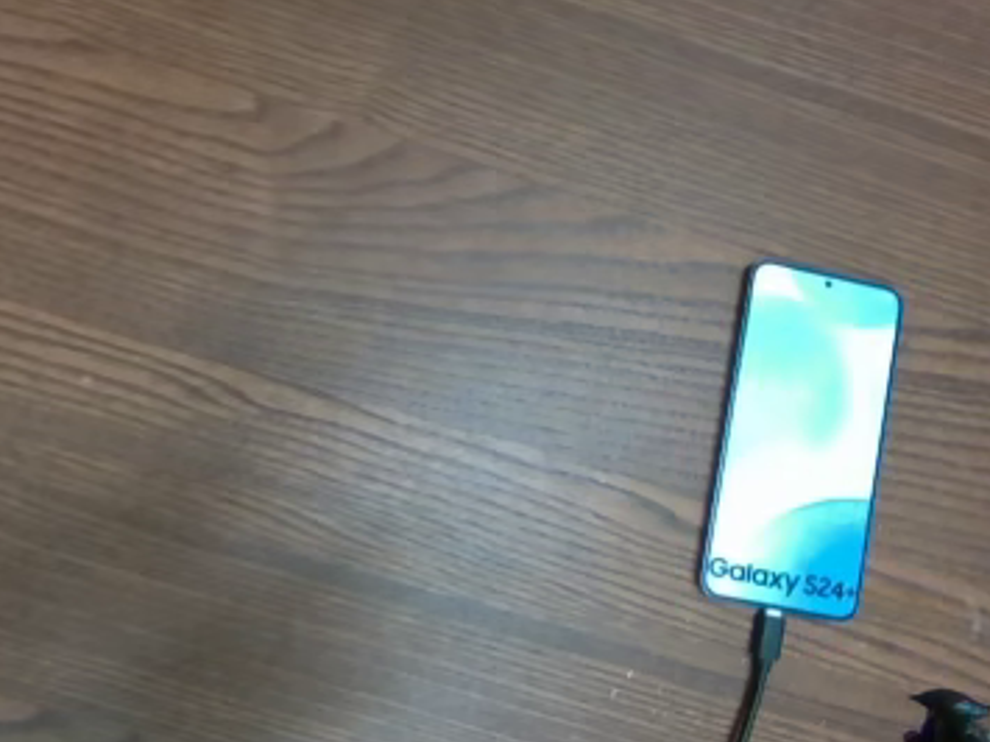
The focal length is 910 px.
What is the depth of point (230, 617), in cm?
39.3
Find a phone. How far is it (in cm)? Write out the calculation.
Position in the image: (787, 534)
Opposite edges: (775, 606), (831, 273)
Size in pixels = sqrt((831 - 775)**2 + (606 - 273)**2) = 338 px
Physical size ~ 15.6 cm
Depth = focal length * physical size / size in pixels = 910 * 15.6 / 338 = 42.0 cm
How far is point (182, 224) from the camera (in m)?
0.400
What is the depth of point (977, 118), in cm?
44.2
